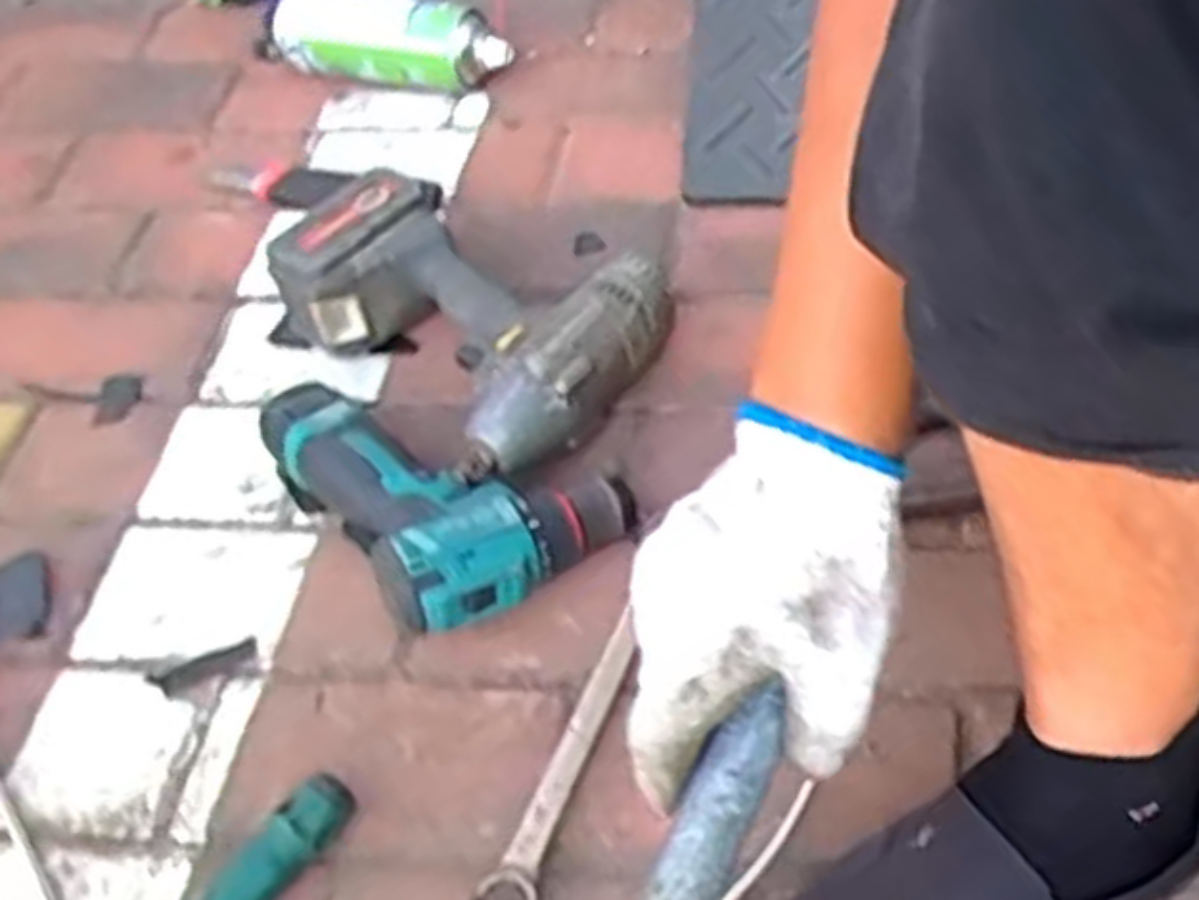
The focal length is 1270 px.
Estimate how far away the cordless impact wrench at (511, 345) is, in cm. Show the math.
Edge pixels: (338, 187), (613, 411)
True size across the line of sight ≈ 22.3 cm
Size in the image = √((613 - 338)² + (411 - 187)²) = 355 px
Distance = focal length × true size / size in the image = 1270 × 22.3 / 355 = 79.8 cm
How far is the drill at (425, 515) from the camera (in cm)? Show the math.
Edge pixels: (259, 419), (637, 535)
True size across the line of sight ≈ 22.7 cm
Size in the image = √((637 - 259)² + (535 - 419)²) = 395 px
Distance = focal length × true size / size in the image = 1270 × 22.7 / 395 = 73.0 cm
